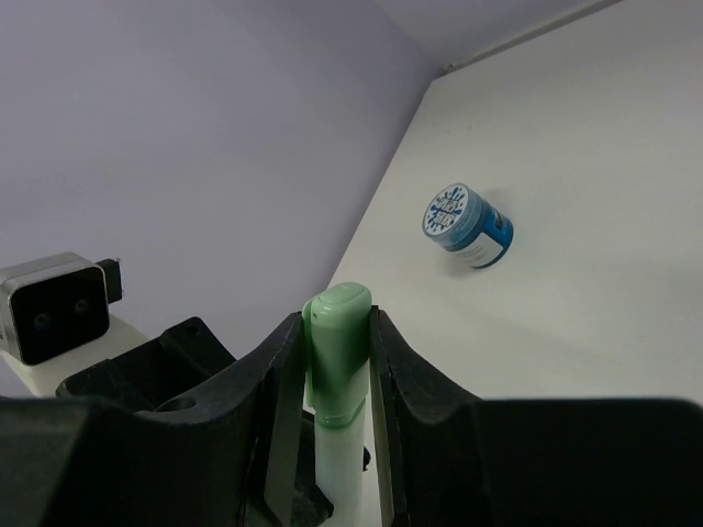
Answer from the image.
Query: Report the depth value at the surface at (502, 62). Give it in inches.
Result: It's 24.5 in away.
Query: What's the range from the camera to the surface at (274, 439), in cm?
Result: 8.5 cm from the camera.
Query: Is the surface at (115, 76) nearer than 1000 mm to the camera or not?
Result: yes
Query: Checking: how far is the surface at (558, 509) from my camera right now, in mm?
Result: It's roughly 29 mm from the lens.
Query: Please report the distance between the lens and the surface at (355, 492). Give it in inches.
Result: It's 6.5 in away.
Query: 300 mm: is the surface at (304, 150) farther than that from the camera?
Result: yes
